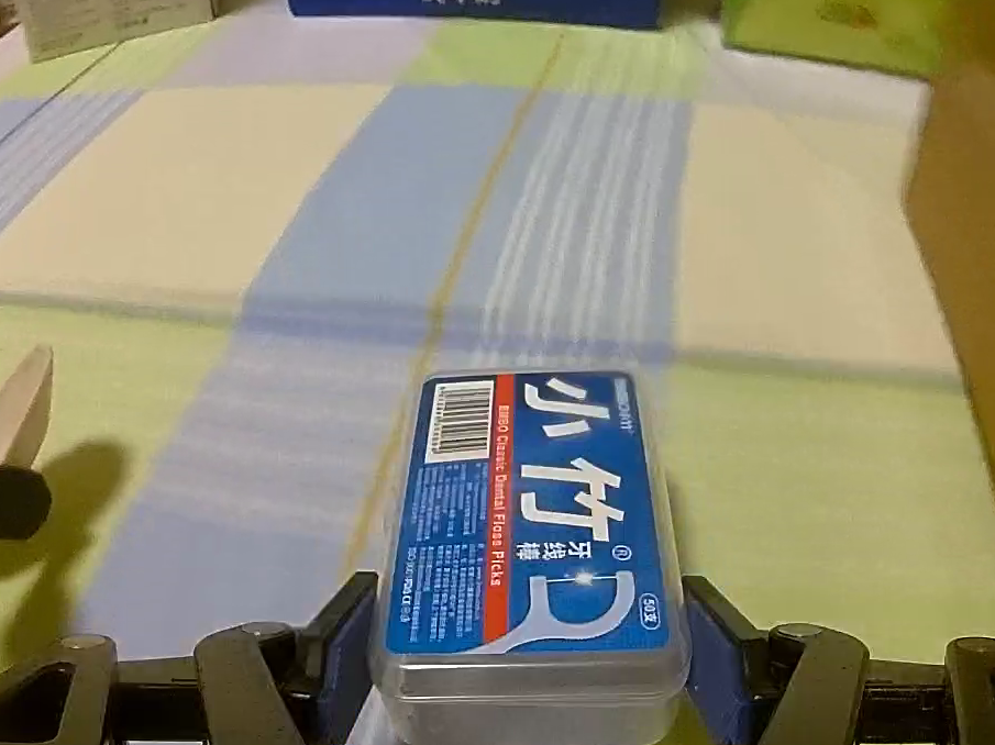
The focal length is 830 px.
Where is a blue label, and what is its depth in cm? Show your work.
Location: (528, 536)
Endpoints: (401, 517), (654, 509)
Apparent span = sqrt((654 - 401)**2 + (517 - 509)**2) = 253 px
True span ~ 4.1 cm
Depth = focal length * true span / apparent span = 830 * 4.1 / 253 = 13.5 cm
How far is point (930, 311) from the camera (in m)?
0.260
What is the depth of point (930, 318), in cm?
25.8
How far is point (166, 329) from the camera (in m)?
0.261
